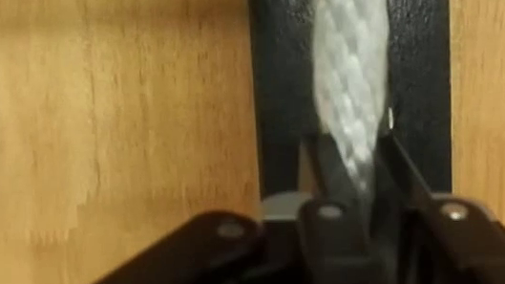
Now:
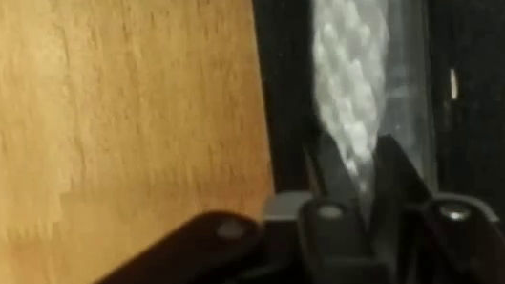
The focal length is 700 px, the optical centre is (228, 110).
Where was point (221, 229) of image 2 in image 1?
on the gripper
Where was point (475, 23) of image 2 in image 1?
[407, 80]
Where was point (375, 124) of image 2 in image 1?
moved
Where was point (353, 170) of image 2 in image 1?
on the gripper
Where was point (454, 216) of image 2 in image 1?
on the gripper
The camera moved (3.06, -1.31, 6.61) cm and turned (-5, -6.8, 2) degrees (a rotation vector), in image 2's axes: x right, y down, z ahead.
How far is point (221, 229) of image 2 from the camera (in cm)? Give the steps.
Match in image 1: it moves with the camera, so can't triangulate
Depth by eye ~ 11.9 cm
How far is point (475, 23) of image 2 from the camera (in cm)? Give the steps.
Match in image 1: (407, 80)
Lens distortion: small
With the camera's turn undone = (407, 80) rotated by (5, 6.8, -2) degrees = (498, 8)
Parallax in x = 498 - 475 = 23 px
Pixels from centre = 498 - 228 = 270 px
Depth = (focal length * move right - pixels from centre * move ahead) / parallax = (700 * 3.06 - 270 * 6.61) / 23 = (2142 - 1784.7) / 23 = 357.3 / 23 = 15.5 cm
